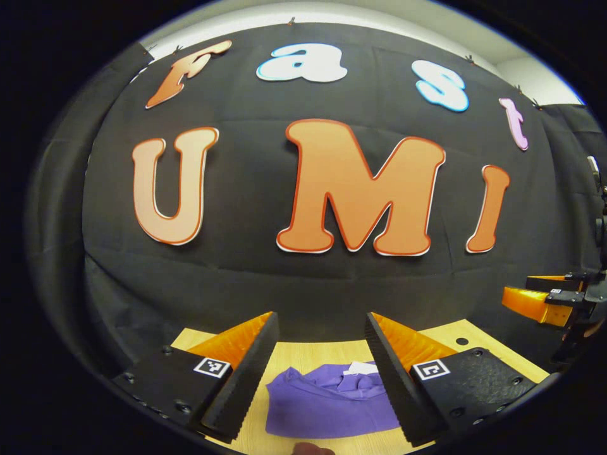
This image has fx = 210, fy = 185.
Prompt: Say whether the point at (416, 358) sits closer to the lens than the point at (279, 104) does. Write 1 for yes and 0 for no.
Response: 1

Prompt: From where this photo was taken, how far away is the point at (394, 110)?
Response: About 376 mm

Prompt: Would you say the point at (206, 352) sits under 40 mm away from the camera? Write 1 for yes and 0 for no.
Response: 0

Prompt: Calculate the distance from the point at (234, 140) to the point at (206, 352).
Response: About 454 mm

